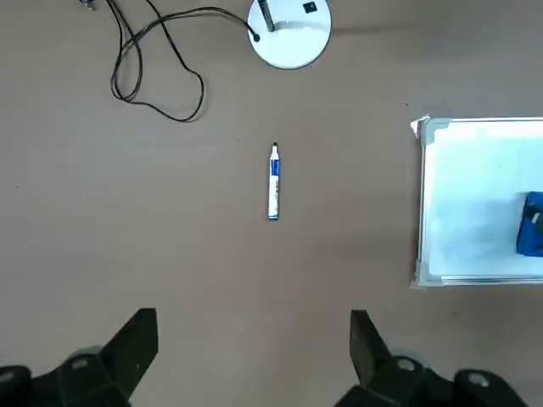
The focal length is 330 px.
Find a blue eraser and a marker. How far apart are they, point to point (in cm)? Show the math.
Blue eraser: at (530, 233), depth ≈ 56.0 cm
Marker: at (274, 158), depth ≈ 57.7 cm
Offset across the image ≈ 45.9 cm
Depth offset = 57.7 - 56.0 = 1.7 cm
Straight-line distance = √(offset across the image² + depth offset²) = √(45.9² + 1.7²) = 45.9 cm
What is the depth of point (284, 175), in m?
0.59
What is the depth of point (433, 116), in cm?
56.7
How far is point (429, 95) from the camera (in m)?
0.56
